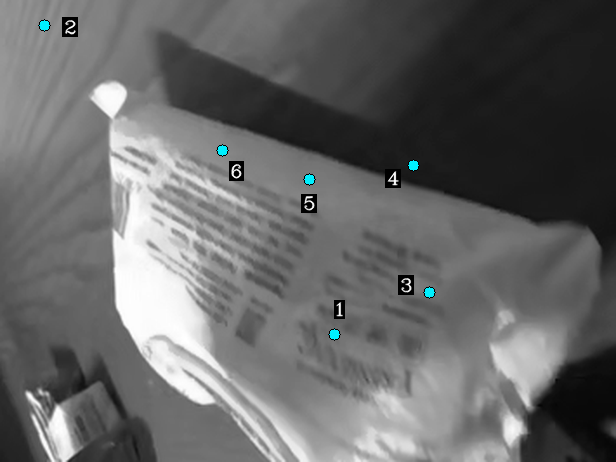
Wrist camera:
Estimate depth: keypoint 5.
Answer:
Approximately 9.7cm
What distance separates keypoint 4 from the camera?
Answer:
Approximately 10.0cm
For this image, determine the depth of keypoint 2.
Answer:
Approximately 22.0cm
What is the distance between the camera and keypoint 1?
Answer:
Approximately 8.5cm
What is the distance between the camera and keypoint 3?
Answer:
Approximately 7.8cm
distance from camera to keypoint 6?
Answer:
Approximately 10.9cm
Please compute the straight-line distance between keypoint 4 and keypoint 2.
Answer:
Approximately 18.2cm
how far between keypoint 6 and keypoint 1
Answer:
Approximately 4.4cm
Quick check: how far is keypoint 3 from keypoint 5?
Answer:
Approximately 3.1cm
